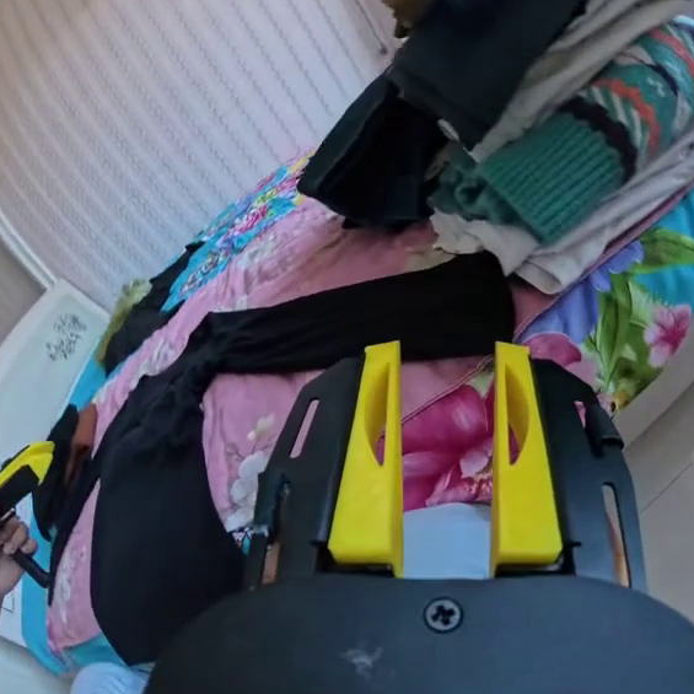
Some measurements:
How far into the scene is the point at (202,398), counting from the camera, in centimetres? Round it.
64 cm
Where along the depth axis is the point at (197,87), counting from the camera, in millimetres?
1521 mm
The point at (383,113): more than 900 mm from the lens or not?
no
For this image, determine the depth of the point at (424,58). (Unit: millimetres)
252 mm
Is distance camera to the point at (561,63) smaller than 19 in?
yes
